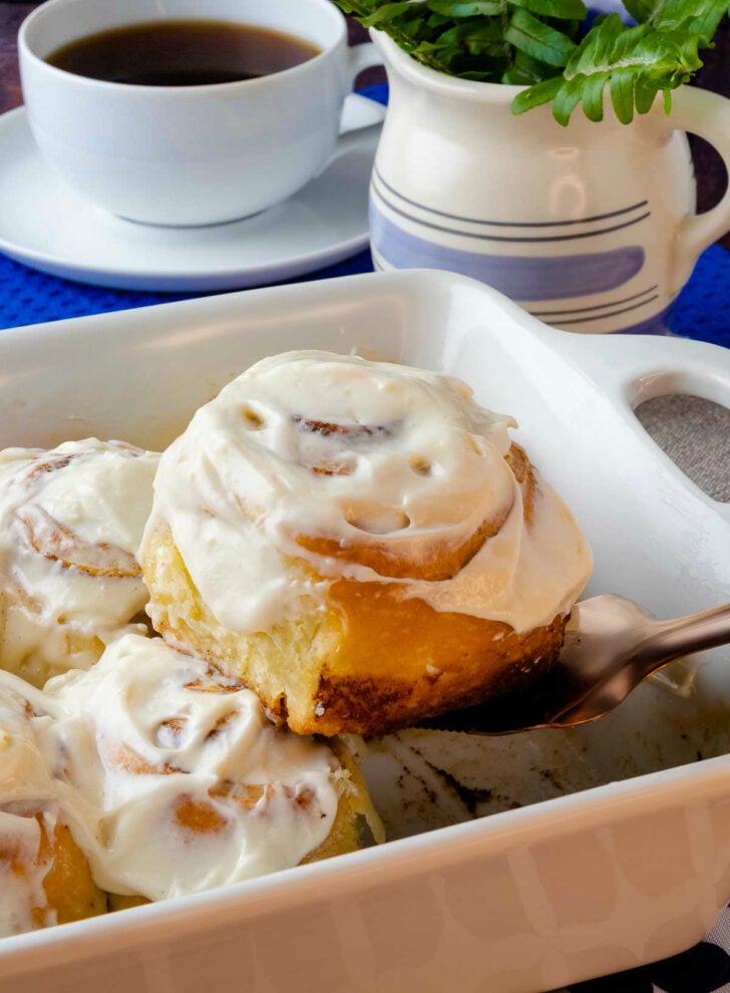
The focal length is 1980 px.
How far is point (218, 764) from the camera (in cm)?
39.7
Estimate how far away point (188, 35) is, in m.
0.642
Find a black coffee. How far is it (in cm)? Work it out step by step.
Position in the image: (183, 52)
Edges: (46, 58), (319, 50)
Size in pixels = √((319 − 46)² + (58 − 50)²) = 273 px
Actual size ≈ 8.8 cm
Distance from the camera = focal length × actual size / size in pixels = 1980 × 8.8 / 273 = 63.8 cm
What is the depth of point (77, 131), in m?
0.586
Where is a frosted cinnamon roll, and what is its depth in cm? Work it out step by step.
Position in the image: (357, 545)
Edges: (156, 492), (574, 597)
Size in pixels = √((574 − 156)² + (597 − 492)²) = 431 px
Actual size ≈ 8.7 cm
Distance from the camera = focal length × actual size / size in pixels = 1980 × 8.7 / 431 = 40.0 cm
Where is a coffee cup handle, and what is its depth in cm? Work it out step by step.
Position in the image: (353, 68)
Edges: (353, 146), (366, 41)
Size in pixels = √((366 − 353)² + (146 − 41)²) = 106 px
Actual size ≈ 3.4 cm
Distance from the camera = focal length × actual size / size in pixels = 1980 × 3.4 / 106 = 63.5 cm
